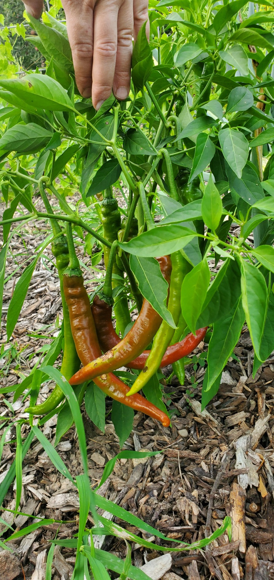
The plant stem at x=109, y=271 is how far from the camera? Give it in cm.

41.7 centimeters

Let's figure out how wide the brown chili pepper at x=93, y=344 is. Give it in cm.

2.0 centimeters

For my lab report, what is the width of the wood bark piece at x=238, y=515? Give it in cm.

1.1 centimeters

Which has more distance from the camera: the wood bark piece at x=238, y=515 or the pointed leaf at x=152, y=285?

the wood bark piece

In three-dimensional space, how far apart are the pointed leaf at x=152, y=285 and the plant stem at x=109, y=271? Give it in cm.

9.5 centimeters

length the wood bark piece at x=238, y=515 please
Give it in cm.

6.0 centimeters

What would the pointed leaf at x=152, y=285 measure tip to tip? Give it in cm.

5.4 centimeters

The brown chili pepper at x=93, y=344, length end to end? Give it in cm.

18.6 centimeters

